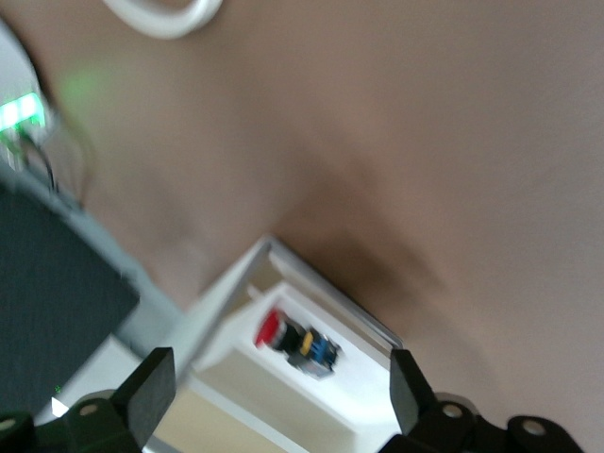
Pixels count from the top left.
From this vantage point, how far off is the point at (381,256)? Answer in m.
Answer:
0.474
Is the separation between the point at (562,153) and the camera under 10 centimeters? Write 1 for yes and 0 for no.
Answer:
0
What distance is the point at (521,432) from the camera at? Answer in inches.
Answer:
3.7
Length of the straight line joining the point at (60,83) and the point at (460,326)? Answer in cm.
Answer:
64.8
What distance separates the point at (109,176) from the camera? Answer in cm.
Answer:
60.9
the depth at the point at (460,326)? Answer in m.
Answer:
0.501
